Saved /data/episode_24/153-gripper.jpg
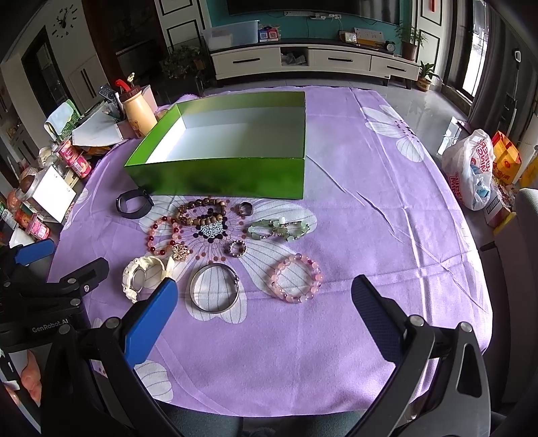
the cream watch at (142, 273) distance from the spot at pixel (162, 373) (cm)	14
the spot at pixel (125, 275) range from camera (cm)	20
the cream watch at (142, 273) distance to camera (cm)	24
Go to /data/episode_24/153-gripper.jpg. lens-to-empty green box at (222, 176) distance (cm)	26
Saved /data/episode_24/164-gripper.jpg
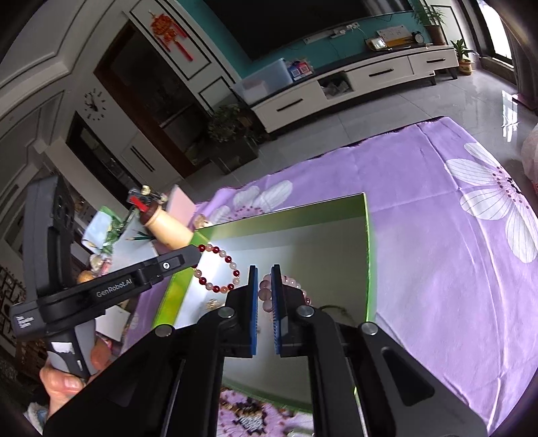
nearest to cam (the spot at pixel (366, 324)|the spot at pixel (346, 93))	spot at pixel (366, 324)
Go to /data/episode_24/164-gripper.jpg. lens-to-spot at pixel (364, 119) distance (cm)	126
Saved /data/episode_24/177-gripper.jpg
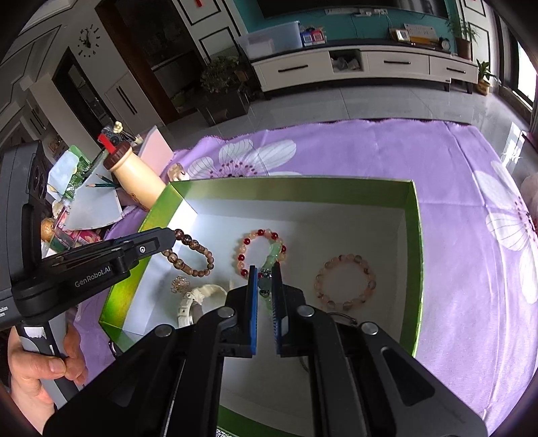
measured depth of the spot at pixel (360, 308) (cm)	16
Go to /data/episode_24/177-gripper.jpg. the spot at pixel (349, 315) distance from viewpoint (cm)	16
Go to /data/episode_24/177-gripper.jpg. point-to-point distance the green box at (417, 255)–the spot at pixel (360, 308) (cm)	8
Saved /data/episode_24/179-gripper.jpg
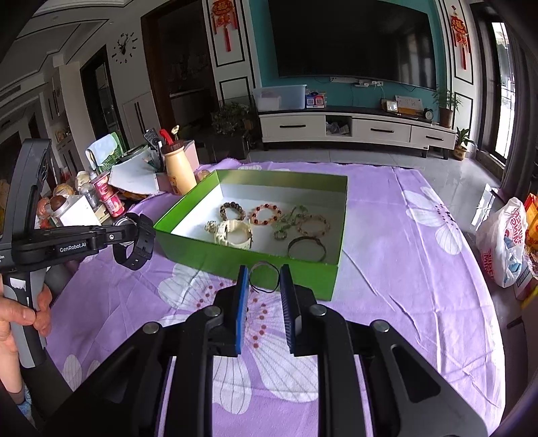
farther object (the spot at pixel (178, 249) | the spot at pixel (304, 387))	spot at pixel (178, 249)
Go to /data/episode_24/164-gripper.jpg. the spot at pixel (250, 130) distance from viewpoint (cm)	176
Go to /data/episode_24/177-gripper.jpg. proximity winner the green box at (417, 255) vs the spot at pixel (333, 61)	green box at (417, 255)
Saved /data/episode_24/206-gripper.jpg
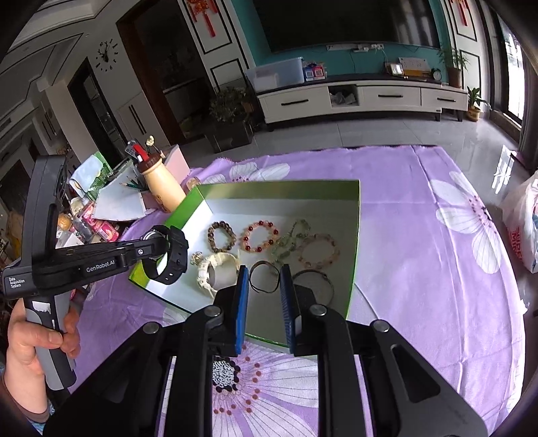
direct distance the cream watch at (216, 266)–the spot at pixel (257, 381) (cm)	17
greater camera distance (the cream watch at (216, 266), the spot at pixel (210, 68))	spot at pixel (210, 68)
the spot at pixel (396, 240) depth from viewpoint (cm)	24
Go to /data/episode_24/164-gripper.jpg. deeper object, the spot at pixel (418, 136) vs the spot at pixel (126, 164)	spot at pixel (126, 164)
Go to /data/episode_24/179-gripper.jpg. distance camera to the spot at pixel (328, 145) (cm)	183
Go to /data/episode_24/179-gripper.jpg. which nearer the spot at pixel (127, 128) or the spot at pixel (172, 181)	spot at pixel (172, 181)
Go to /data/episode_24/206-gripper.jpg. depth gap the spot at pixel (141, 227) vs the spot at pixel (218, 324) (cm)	39
